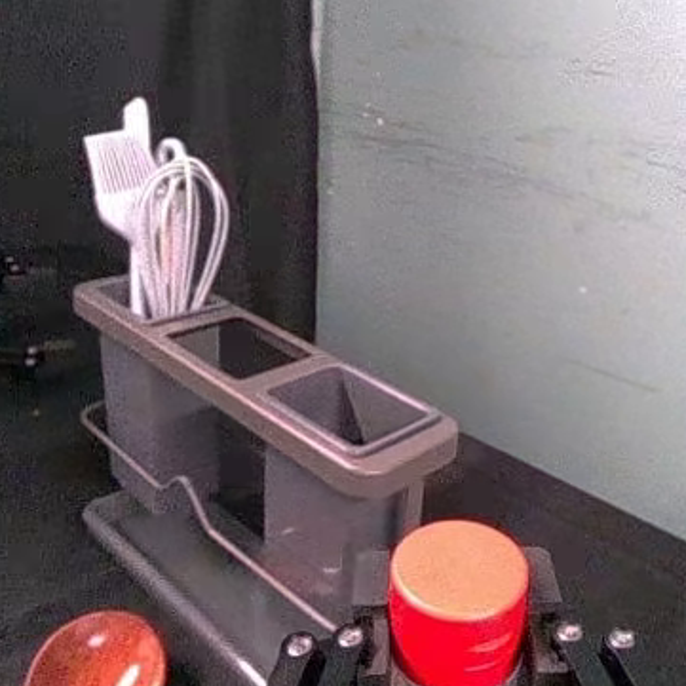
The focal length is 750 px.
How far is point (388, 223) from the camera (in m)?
1.02
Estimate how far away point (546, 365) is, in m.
0.91
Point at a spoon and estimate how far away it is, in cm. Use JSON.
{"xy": [95, 679], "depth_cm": 35.4}
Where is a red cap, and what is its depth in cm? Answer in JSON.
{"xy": [443, 647], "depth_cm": 13.0}
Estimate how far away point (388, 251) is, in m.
1.03
